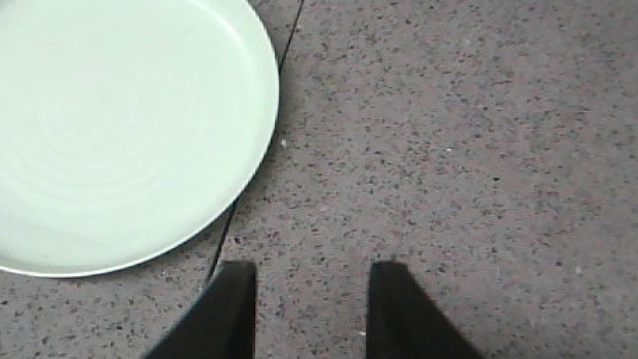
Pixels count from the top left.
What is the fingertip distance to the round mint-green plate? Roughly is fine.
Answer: About 0.27m
